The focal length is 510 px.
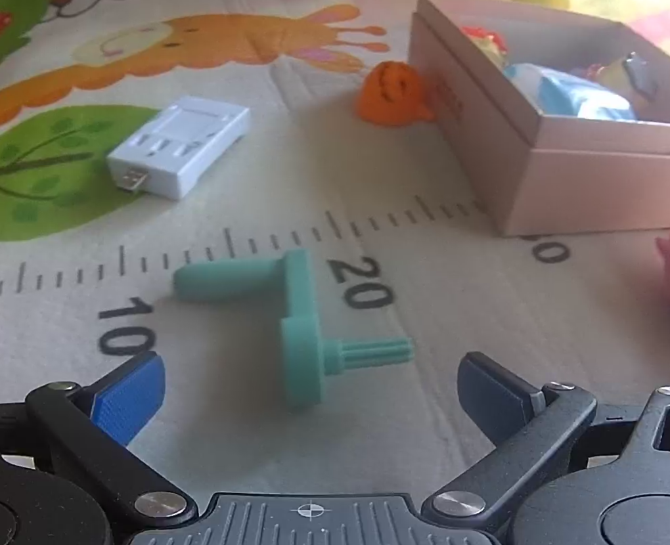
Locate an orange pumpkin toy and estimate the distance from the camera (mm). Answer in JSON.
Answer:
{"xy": [392, 97], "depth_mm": 306}

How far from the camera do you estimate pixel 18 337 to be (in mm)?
181

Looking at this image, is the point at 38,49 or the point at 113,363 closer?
the point at 113,363

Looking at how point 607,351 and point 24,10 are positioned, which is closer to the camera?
point 607,351

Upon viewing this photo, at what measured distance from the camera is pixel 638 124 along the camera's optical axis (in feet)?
0.676

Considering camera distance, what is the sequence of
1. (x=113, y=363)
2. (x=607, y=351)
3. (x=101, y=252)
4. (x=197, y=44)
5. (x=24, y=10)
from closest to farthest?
(x=113, y=363) → (x=607, y=351) → (x=101, y=252) → (x=197, y=44) → (x=24, y=10)

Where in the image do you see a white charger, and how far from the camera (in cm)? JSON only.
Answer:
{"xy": [181, 147], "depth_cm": 25.3}

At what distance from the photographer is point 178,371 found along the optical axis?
0.181 metres

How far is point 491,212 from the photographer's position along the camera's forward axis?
0.833 feet

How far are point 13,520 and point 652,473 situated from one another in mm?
90

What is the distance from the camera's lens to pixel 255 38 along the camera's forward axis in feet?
1.365

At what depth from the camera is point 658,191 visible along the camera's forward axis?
0.236 m

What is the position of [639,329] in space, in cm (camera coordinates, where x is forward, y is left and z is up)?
(20.8, -14.4, -2.9)

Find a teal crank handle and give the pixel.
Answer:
(301, 322)

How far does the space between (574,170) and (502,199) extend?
0.040 meters

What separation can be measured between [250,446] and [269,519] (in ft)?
0.363

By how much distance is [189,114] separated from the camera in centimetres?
27.9

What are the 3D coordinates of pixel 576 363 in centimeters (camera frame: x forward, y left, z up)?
(19.5, -10.2, -3.9)

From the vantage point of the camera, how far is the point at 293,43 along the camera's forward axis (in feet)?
1.337

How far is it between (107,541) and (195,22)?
0.528 m
